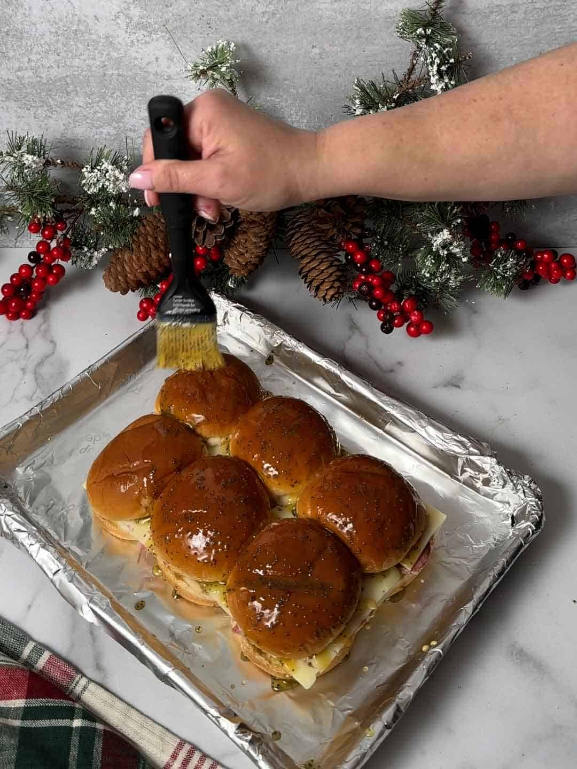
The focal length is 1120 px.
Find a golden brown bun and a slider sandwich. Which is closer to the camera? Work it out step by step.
Golden brown bun: at (294, 589), depth ≈ 71.6 cm
Slider sandwich: at (138, 473), depth ≈ 79.0 cm
Depths: 71.6 < 79.0
Closer to the camera: golden brown bun
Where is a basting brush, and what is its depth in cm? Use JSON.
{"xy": [185, 288], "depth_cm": 75.8}
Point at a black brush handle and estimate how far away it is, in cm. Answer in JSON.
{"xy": [176, 201], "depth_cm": 71.6}
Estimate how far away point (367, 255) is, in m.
0.89
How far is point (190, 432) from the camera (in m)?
0.83
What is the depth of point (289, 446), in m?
0.80
